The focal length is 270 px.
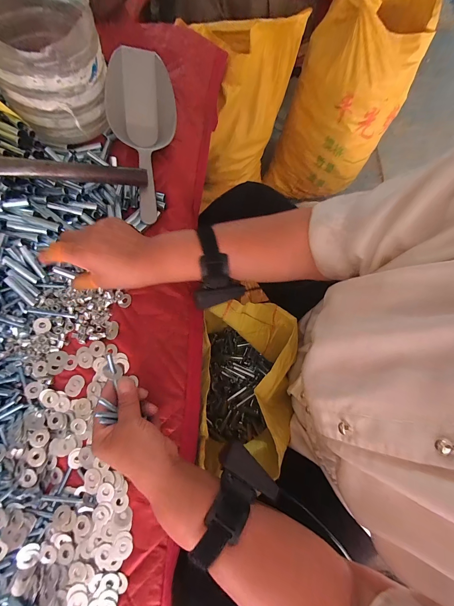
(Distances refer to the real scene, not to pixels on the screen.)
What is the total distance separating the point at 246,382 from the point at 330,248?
0.329 meters

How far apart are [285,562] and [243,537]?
4.1 cm

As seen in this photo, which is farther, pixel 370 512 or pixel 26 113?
pixel 26 113

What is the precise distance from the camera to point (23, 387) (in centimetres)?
36.5

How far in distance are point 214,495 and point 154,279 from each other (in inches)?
9.69

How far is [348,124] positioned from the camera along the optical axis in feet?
2.378

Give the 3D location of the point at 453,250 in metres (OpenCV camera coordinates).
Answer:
(0.159, -0.036, 0.195)

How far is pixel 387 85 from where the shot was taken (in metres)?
0.652

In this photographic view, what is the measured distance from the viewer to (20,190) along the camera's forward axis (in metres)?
0.383

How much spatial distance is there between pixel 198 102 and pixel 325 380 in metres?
0.550

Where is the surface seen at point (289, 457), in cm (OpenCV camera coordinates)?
(9.3, 23.2, 40.3)

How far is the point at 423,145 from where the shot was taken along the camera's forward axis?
3.481ft

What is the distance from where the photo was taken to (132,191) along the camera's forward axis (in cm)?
45.5

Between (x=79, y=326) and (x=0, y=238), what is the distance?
14.8cm

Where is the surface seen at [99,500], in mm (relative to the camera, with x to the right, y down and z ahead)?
(-159, 246, 330)

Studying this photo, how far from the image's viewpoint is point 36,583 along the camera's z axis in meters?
0.303

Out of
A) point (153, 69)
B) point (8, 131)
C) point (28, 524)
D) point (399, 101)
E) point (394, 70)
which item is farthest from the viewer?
point (399, 101)

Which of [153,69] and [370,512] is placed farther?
[153,69]

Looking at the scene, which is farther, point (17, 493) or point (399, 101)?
point (399, 101)

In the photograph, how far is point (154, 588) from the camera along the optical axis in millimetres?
301

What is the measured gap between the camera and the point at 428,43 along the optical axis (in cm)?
59.7

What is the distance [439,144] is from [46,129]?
51.34 inches

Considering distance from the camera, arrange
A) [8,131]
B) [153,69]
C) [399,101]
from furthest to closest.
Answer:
1. [399,101]
2. [153,69]
3. [8,131]
